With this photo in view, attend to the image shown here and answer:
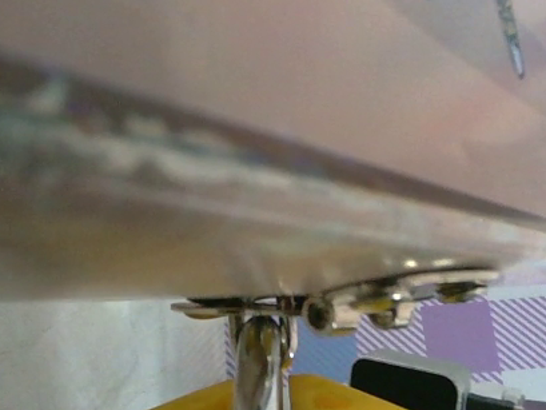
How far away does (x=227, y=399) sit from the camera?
0.255ft

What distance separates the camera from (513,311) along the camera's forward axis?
0.68 m

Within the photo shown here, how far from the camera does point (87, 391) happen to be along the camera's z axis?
0.26 metres

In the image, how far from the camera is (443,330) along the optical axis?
0.68m

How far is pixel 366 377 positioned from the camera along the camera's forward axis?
20.5 centimetres

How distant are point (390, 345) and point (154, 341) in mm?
400

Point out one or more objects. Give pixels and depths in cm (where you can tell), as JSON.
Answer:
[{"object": "silver hasp", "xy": [385, 294]}, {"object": "thin metal shackle", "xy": [259, 405], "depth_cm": 6.6}]

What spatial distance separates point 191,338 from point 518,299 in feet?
1.45

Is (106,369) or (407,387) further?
(106,369)

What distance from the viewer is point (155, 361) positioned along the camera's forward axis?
1.228 feet

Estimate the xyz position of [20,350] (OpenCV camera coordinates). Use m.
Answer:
(-0.101, 0.058, 0.208)

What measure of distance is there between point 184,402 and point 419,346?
0.66 meters

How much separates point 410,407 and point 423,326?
51.9 cm

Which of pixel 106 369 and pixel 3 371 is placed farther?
pixel 106 369

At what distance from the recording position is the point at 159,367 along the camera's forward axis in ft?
1.25

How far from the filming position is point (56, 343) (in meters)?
0.24

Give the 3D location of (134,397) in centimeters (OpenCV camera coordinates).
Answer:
(-8.7, 12.0, 32.6)
